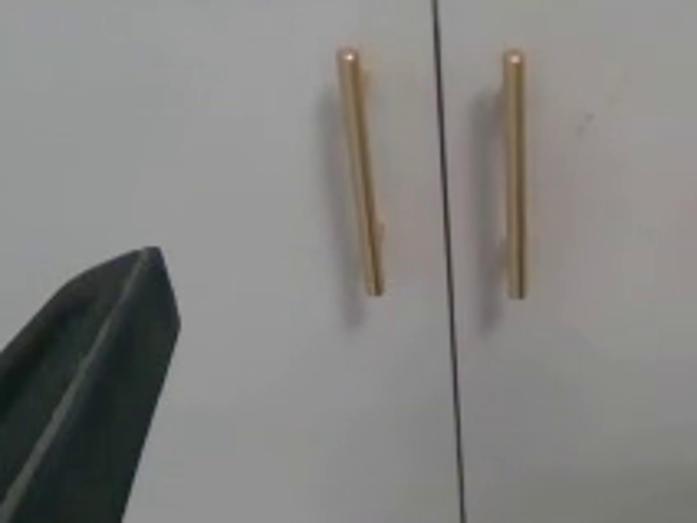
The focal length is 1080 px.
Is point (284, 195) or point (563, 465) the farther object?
point (563, 465)

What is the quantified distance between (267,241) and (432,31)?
147 millimetres

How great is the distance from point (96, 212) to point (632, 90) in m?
0.273

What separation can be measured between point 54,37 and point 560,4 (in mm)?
227

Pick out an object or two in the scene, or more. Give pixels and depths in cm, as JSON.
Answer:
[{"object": "cabinet doors", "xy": [435, 379], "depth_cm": 61.4}]

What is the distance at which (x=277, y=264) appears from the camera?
576 millimetres

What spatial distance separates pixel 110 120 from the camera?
0.535 meters

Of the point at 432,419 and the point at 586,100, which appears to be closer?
the point at 586,100

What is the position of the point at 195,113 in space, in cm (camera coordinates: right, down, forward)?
(-6.9, -6.9, 52.6)

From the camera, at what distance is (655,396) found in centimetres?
60.2

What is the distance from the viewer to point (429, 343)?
59.9 cm

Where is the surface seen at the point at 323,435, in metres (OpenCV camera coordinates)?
(-0.013, 0.105, 0.654)

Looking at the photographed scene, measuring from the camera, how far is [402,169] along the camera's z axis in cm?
53.0

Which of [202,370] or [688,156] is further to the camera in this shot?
[202,370]

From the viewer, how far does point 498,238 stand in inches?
21.63

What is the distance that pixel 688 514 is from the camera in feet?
2.169

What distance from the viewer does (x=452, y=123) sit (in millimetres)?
511

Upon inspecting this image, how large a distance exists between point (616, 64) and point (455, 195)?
10.4cm
